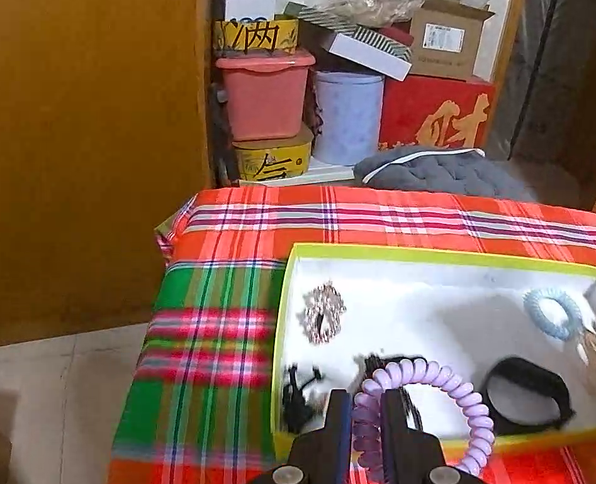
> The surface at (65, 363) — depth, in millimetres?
797
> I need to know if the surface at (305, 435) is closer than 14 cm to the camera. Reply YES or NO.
YES
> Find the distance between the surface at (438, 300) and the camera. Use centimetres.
27.7
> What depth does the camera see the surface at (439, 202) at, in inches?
15.4
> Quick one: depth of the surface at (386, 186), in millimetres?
902
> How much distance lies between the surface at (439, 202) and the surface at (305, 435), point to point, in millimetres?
349
